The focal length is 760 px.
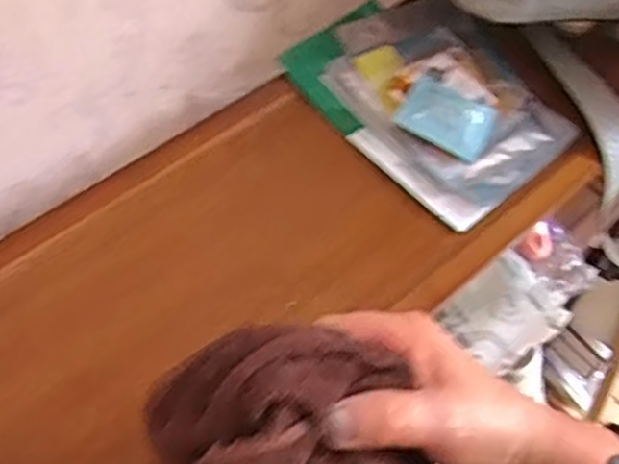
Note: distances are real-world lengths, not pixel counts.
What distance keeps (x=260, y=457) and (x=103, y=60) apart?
1.053 ft

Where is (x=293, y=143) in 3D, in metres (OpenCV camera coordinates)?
(-0.010, -0.067, 0.575)

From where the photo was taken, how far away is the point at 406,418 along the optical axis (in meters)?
0.347

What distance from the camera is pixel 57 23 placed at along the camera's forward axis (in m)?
0.484

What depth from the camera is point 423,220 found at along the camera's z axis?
0.539 meters

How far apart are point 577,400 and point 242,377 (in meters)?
1.094

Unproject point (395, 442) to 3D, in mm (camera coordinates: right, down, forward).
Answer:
(39, 92, 346)

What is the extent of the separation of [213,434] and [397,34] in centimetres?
38.9

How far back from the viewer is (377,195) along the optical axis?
55.4cm

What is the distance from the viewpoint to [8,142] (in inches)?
20.97

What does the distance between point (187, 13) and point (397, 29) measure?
0.559 feet

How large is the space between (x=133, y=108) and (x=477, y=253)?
0.903 ft

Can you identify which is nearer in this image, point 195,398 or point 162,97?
point 195,398

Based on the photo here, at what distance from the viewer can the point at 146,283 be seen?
1.710 ft

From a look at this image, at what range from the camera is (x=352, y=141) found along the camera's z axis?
0.579 metres

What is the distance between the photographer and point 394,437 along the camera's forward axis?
1.136 feet

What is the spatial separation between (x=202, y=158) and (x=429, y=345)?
0.260m

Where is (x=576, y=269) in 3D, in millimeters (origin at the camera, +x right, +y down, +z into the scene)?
(250, 35, 696)

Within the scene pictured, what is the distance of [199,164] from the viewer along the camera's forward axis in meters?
0.569
